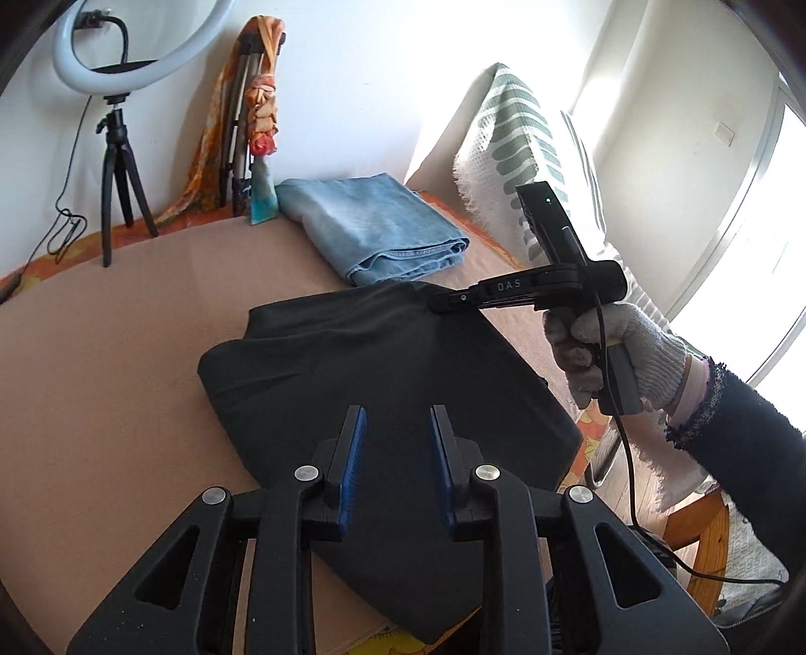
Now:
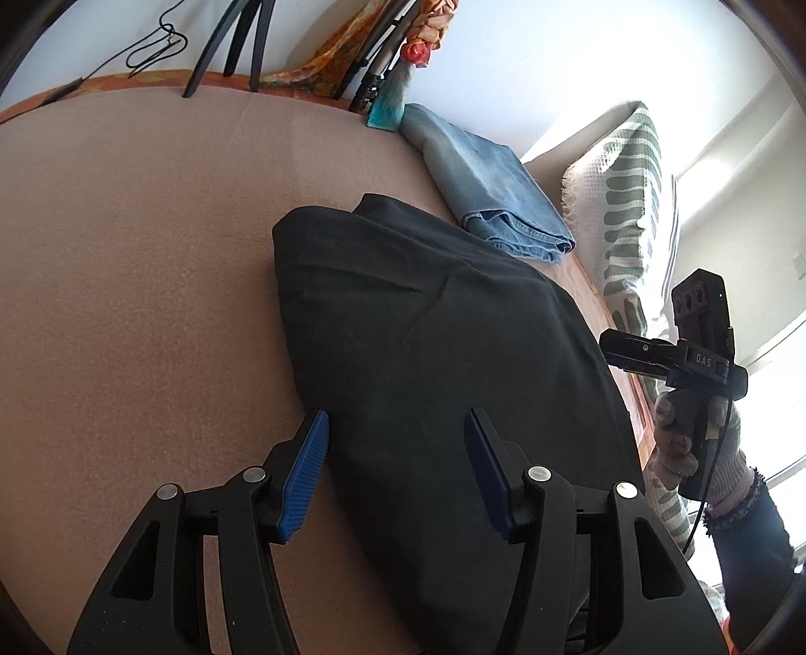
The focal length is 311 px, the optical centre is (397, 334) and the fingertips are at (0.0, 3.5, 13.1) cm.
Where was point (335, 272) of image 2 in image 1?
[239, 388]
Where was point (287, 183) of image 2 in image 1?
[201, 318]
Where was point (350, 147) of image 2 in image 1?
[241, 256]
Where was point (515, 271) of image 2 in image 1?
[385, 309]
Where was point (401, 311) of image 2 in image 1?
[293, 391]
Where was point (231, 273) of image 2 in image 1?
[183, 410]
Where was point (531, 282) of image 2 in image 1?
[399, 313]
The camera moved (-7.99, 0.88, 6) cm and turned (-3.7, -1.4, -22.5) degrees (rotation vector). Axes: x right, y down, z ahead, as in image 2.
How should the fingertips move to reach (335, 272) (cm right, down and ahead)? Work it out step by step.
In image 1: (239, 388)
Lens distortion: too large to triangulate
Estimated depth ≈ 14.9 cm
Right of the camera = (x - centre x) · depth / focal length = (335 - 397) · 14.9 / 311 = -3.0 cm
Down from the camera = (y - centre y) · depth / focal length = (272 - 334) · 14.9 / 311 = -3.0 cm
Offset = (right, down, depth) - fingertips = (-3.0, -3.0, 14.9) - (0.0, 3.5, 13.1) = (-3.0, -6.5, 1.8) cm
Between the fingers? no
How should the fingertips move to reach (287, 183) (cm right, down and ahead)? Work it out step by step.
In image 1: (201, 318)
Lens distortion: too large to triangulate
Estimated depth ≈ 19.4 cm
Right of the camera ≈ -7.9 cm
Down from the camera ≈ -10.9 cm
Offset = (right, down, depth) - fingertips = (-7.9, -10.9, 19.4) - (0.0, 3.5, 13.1) = (-7.9, -14.4, 6.3) cm
Between the fingers? no
